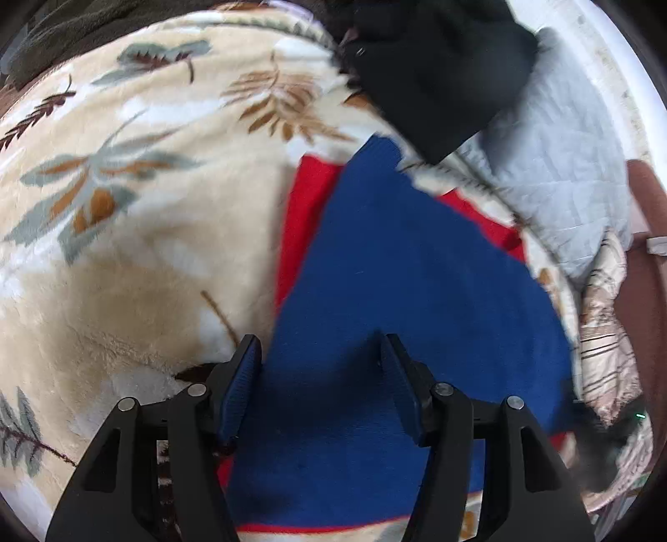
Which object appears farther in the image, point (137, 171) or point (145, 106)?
point (145, 106)

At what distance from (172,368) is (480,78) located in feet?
1.26

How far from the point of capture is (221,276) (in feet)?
0.42

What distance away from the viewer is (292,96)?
20.4 cm

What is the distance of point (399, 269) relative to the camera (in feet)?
0.48

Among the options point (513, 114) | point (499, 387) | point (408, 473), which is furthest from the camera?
point (513, 114)

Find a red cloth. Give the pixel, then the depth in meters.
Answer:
(304, 217), 0.141 meters

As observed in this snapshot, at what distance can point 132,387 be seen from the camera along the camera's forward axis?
3.34 inches

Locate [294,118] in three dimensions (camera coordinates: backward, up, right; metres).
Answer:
(-0.204, 0.141, -0.024)

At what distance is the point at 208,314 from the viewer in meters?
0.12

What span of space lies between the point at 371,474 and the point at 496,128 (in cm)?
42.9

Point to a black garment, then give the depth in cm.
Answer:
(438, 75), 20.9 cm

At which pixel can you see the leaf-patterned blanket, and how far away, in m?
[159,234], 0.115 m

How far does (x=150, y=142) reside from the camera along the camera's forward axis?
0.448 feet

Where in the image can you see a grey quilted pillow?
(559, 167)

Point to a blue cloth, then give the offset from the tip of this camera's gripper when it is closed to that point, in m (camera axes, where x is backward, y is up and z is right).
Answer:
[409,267], offset (-0.021, 0.038, 0.055)

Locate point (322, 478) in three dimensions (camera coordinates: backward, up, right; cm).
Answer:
(-8.8, -9.3, 0.1)

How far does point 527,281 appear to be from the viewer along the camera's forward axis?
0.23 m

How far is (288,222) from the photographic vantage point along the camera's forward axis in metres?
0.14

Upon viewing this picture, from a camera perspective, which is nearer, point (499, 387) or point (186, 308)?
point (186, 308)

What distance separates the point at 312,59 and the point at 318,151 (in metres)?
0.20

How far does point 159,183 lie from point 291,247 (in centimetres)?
9.3
